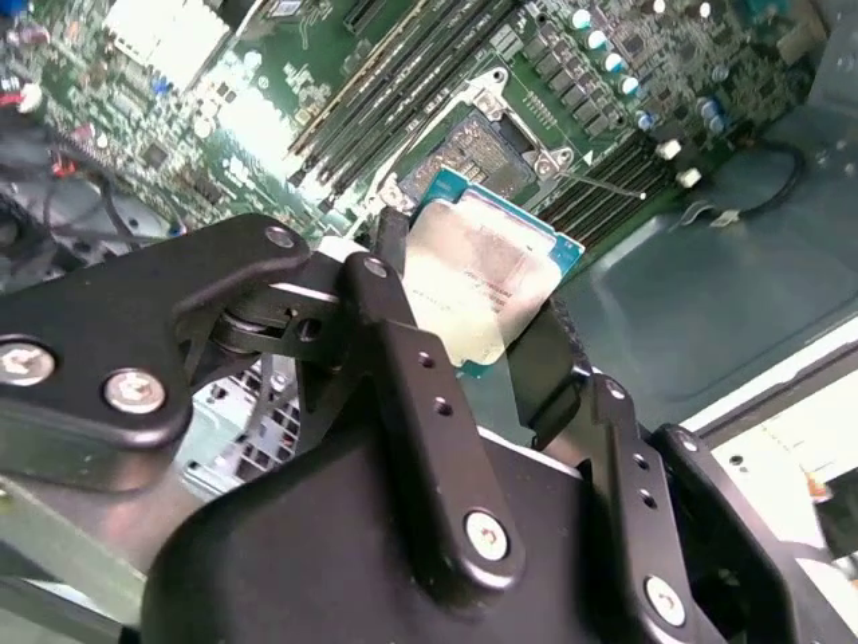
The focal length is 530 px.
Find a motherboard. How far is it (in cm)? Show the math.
Position in the image: (309, 113)
Edge pixels: (51, 123), (767, 123)
Apparent span = 767 - 51 = 716 px
Real span ≈ 38.4 cm
Depth = focal length × real span / apparent span = 530 × 38.4 / 716 = 28.4 cm
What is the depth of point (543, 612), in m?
0.067
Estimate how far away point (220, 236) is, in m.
0.099
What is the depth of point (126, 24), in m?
0.253
